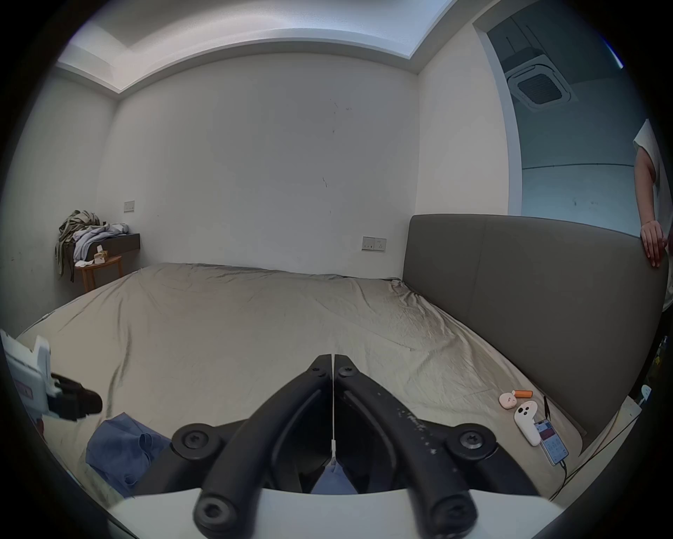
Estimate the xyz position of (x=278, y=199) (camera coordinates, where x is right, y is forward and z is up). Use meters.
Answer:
(-0.398, 1.273, 0.482)

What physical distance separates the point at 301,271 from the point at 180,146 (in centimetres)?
145.2

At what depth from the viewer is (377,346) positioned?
0.62m

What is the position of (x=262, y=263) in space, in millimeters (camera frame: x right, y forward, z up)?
(-531, 1360, 49)

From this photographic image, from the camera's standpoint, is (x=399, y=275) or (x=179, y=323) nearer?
(x=179, y=323)

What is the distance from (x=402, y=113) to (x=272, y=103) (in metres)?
1.00

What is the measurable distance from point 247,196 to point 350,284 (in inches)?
36.69

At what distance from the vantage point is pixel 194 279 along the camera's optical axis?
3.285 ft

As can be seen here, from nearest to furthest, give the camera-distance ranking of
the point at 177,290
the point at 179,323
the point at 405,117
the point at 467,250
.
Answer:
the point at 179,323 → the point at 467,250 → the point at 177,290 → the point at 405,117

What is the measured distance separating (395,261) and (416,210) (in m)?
0.42

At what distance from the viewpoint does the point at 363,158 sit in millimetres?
1263

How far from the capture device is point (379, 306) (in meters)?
0.96

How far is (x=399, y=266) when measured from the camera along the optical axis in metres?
1.47

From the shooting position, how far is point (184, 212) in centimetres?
119.2

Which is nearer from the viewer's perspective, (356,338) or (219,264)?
(356,338)

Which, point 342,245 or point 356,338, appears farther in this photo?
point 342,245

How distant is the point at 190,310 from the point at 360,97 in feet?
5.73

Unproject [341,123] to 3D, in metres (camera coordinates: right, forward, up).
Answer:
(0.031, 1.183, 1.058)

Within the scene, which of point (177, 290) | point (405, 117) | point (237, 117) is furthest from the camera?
point (405, 117)

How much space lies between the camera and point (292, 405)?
6.2 cm

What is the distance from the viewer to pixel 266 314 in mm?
753

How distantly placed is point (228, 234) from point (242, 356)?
1.07m

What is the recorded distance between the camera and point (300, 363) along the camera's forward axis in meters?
0.51
